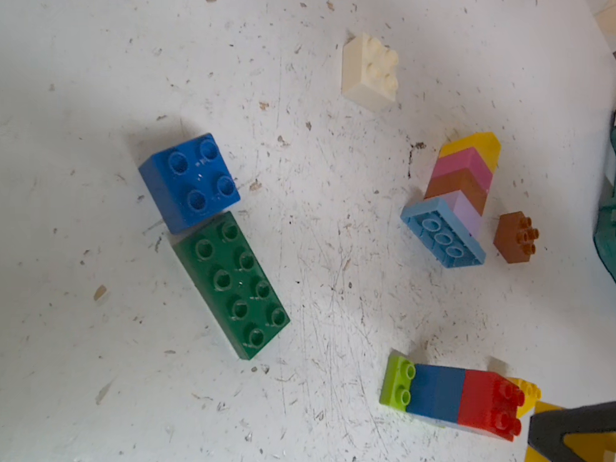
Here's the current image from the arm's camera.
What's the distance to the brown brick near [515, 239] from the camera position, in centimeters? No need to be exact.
Around 37 cm.
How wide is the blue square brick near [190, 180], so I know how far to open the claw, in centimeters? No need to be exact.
Roughly 4 cm.
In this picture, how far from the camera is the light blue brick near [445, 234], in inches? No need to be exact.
Depth: 12 in.
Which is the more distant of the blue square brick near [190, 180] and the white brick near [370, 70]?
The white brick, I'd say.
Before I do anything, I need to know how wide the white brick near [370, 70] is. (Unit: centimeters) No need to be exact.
It's about 4 cm across.
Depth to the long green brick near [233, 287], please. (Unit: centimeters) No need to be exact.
Close to 20 cm.
